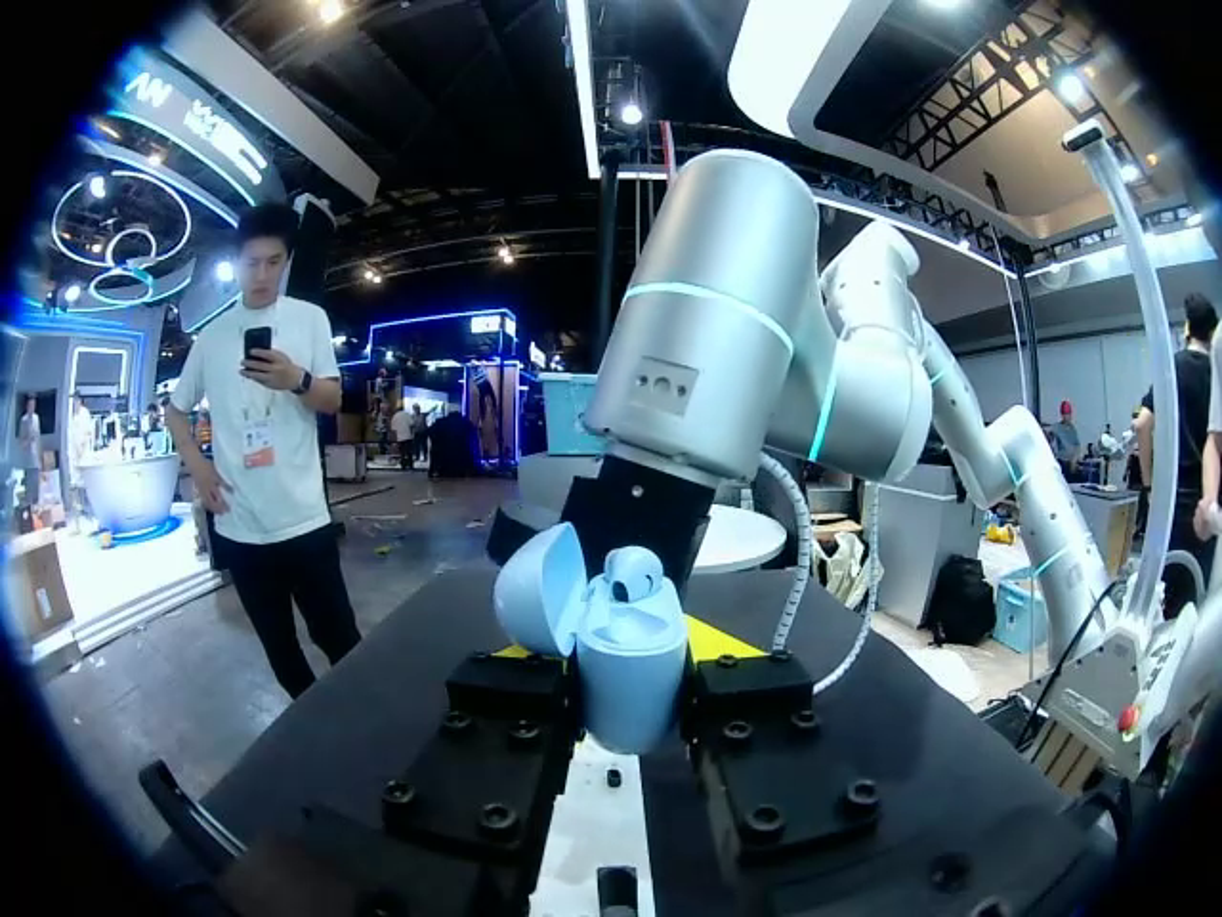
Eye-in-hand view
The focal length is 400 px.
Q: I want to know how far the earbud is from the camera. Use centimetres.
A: 9.8 centimetres
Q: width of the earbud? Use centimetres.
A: 1.4 centimetres
